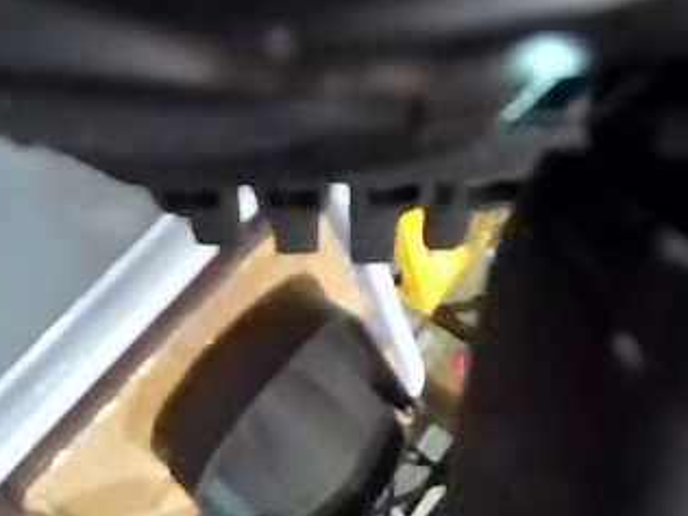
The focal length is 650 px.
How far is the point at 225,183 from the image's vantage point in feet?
0.234

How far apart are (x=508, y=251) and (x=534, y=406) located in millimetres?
14

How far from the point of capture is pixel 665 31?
0.162 feet

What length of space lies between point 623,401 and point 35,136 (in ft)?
0.179

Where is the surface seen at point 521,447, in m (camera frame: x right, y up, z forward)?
(0.016, -0.017, 0.057)

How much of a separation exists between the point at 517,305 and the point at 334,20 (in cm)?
2.8

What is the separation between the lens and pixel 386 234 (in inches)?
3.80

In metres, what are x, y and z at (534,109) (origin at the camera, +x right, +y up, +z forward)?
(0.016, 0.012, 0.056)

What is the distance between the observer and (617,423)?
1.94 inches

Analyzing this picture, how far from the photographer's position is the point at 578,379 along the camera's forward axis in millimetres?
52

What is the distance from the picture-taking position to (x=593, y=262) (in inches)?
2.05

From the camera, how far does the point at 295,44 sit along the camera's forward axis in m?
0.049

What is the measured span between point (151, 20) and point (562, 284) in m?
0.038

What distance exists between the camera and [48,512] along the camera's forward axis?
314 millimetres

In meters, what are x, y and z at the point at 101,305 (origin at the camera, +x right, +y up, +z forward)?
(-0.107, -0.021, 0.281)

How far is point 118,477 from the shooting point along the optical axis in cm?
33.8

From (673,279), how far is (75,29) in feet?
0.153
